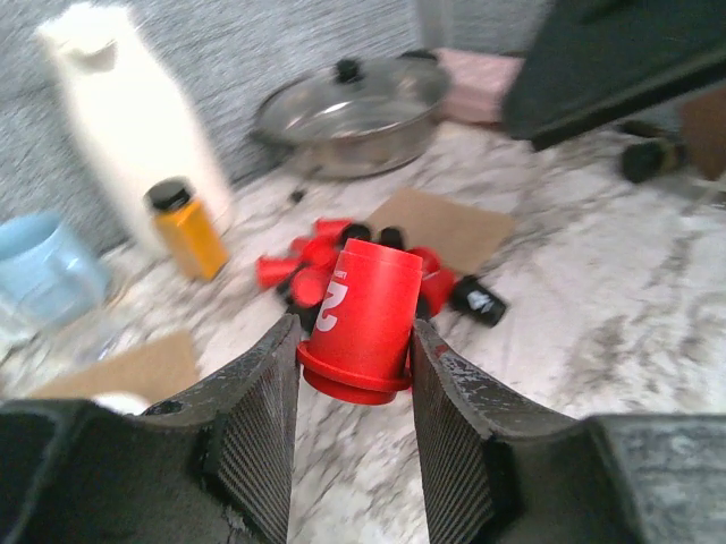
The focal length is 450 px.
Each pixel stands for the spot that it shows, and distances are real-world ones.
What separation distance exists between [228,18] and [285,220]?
297 mm

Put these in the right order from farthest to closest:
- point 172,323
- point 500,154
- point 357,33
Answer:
point 357,33 > point 500,154 > point 172,323

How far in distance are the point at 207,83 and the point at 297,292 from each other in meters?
0.402

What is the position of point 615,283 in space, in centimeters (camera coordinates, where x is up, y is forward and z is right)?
(-0.9, 39.2, 22.4)

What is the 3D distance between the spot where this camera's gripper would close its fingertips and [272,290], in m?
0.319

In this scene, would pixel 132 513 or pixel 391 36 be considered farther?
pixel 391 36

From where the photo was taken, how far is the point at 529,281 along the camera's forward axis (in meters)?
0.409

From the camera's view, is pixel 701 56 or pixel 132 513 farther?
pixel 701 56

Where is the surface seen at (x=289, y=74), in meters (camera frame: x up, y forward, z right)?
(0.312, 0.690, -0.114)

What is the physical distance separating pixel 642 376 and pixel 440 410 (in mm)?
303

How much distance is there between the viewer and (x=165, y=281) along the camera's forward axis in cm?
49.8

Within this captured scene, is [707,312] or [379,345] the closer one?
[379,345]

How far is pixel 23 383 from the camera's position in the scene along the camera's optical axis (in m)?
0.417

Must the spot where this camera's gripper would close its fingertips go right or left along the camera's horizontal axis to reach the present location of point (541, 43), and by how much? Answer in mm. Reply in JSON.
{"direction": "right", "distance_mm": 59}

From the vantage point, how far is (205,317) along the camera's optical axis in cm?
44.4

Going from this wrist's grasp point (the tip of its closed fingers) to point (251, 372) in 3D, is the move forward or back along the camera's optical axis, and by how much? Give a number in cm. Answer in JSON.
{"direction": "back", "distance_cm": 5.5}

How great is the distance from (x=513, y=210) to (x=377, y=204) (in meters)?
0.159

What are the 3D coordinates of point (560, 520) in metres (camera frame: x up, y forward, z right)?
(-0.025, 0.044, 0.020)

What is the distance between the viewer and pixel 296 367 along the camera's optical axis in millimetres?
130

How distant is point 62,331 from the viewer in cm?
45.3

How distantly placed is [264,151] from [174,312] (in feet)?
1.101

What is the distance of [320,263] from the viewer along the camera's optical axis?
41.5 cm

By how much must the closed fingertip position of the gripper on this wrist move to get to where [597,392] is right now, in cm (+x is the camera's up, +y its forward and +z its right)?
(-6.8, 16.9, 17.6)

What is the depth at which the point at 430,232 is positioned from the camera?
1.553ft

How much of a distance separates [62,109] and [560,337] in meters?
0.590

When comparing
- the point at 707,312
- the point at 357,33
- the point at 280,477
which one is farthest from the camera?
the point at 357,33

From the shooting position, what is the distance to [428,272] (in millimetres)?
408
